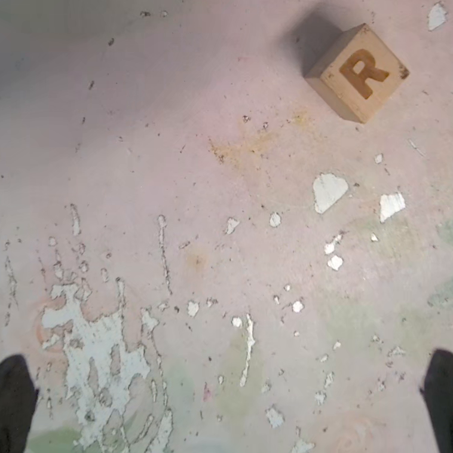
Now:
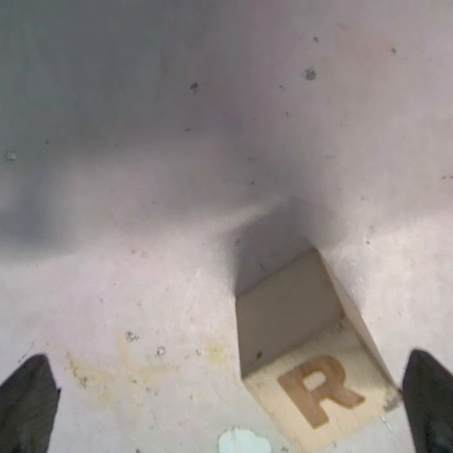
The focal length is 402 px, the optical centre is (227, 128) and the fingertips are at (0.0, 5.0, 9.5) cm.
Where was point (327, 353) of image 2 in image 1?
[361, 48]
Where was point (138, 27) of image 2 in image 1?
out of view
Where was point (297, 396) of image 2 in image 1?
[352, 79]
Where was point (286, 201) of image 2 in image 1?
[319, 6]
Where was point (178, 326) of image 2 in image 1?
[273, 105]
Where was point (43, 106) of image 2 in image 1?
out of view
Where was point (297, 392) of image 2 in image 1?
[351, 76]
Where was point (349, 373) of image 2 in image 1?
[376, 58]
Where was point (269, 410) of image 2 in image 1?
[338, 92]
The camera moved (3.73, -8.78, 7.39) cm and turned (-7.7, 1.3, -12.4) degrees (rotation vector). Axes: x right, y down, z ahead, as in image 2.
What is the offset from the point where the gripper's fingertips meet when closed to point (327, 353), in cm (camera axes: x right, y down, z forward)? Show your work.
Same point in image 1: (361, 48)
Lens distortion: small
Without the rotation = (361, 48) rotated by (7.7, -1.3, 12.4) degrees = (375, 22)
Parallax in y = 22 − 353 = -331 px
Pixels from centre = 22 − 128 = -106 px
Depth = (focal length × move down − pixels from centre × move ahead) ÷ parallax = (402 × (-8.78) − (-106) × 7.39) ÷ (-331) = (-3529.56 − (-783.34)) ÷ (-331) = -2746.22 ÷ (-331) = 8.3 cm
Right of the camera ≈ 2.1 cm
Down from the camera ≈ 4.3 cm
From the fingertips = (right, down, depth) − fingertips = (2.1, 4.3, 8.3) − (0.0, 5.0, 9.5) = (2.1, -0.7, -1.2) cm
Would closing now pinch that exact spot? maybe
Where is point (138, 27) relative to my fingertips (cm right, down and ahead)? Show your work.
Same point in image 1: out of view, so can't triangulate
Depth ≈ 9.8 cm
Right of the camera ≈ -2.2 cm
Down from the camera ≈ -2.3 cm
From the fingertips = (right, down, depth) − fingertips = (-2.2, -2.3, 9.8) − (0.0, 5.0, 9.5) = (-2.2, -7.3, 0.3) cm
Would closing now pinch that exact spot? no
